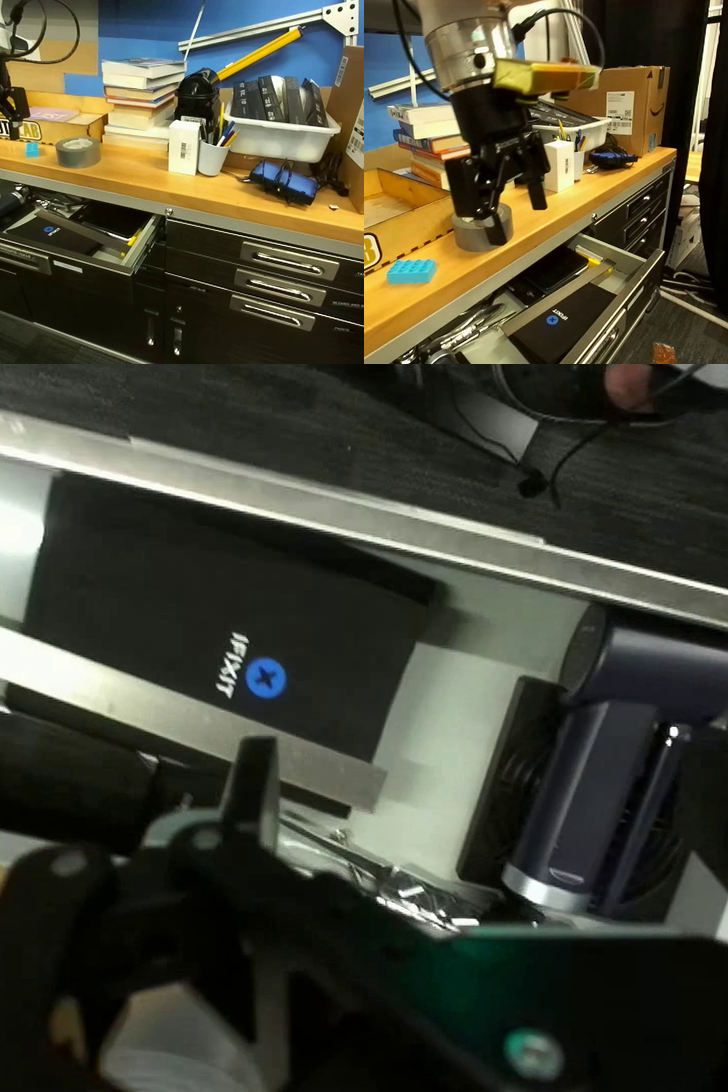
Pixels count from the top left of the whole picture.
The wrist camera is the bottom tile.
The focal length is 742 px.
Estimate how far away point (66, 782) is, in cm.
42.8
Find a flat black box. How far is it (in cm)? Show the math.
Pixel: (153, 566)
Edge pixels: (45, 538), (403, 669)
Size in pixels = √((403 - 45)² + (669 - 538)²) = 381 px
True size ≈ 20.6 cm
Distance = focal length · true size / size in pixels = 742 · 20.6 / 381 = 40.1 cm
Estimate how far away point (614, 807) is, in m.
0.397
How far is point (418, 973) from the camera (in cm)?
7.9
